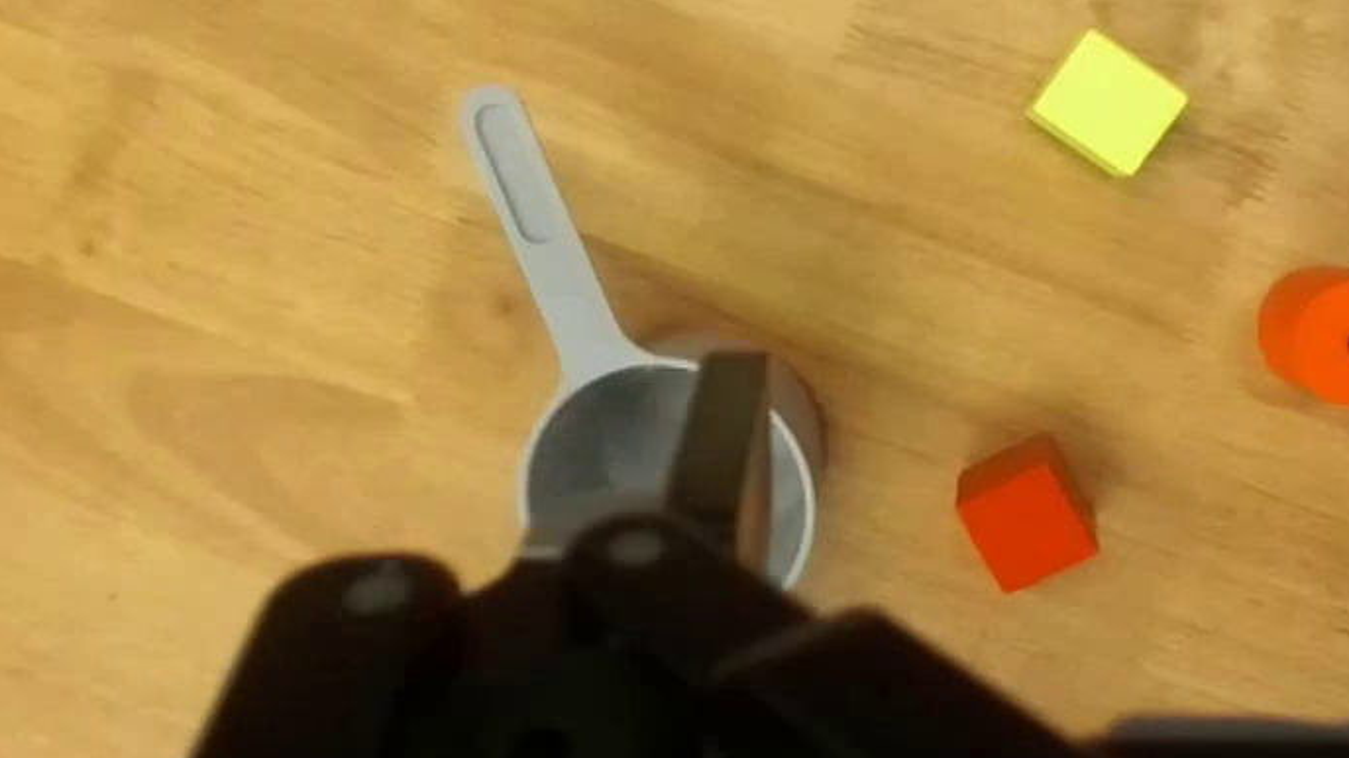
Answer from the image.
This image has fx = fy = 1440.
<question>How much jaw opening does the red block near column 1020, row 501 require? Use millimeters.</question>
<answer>Best guess: 35 mm.</answer>
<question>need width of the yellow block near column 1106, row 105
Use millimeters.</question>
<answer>Probably around 35 mm.</answer>
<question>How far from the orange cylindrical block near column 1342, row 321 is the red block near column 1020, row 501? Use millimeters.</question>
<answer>Just about 107 mm.</answer>
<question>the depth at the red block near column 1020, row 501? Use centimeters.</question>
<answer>The camera is 42.7 cm from the red block near column 1020, row 501.</answer>
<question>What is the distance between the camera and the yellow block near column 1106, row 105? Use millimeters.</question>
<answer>I'd estimate 403 mm.</answer>
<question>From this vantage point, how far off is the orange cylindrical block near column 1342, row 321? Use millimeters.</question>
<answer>Approximately 394 mm.</answer>
